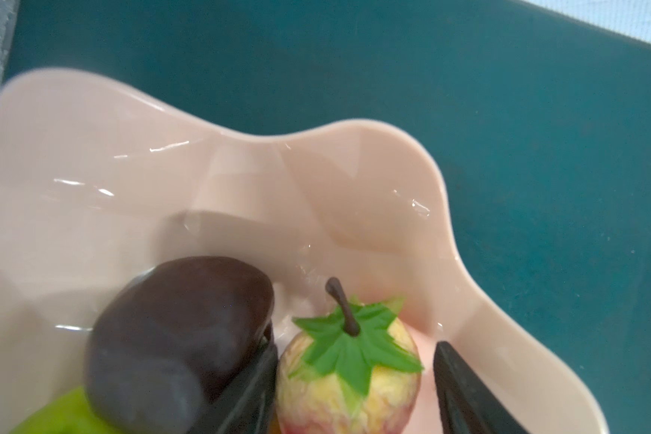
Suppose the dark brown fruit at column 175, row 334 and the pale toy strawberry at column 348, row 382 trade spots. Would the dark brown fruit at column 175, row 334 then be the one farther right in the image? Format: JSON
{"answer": "yes"}
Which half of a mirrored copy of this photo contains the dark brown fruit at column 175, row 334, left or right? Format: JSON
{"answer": "right"}
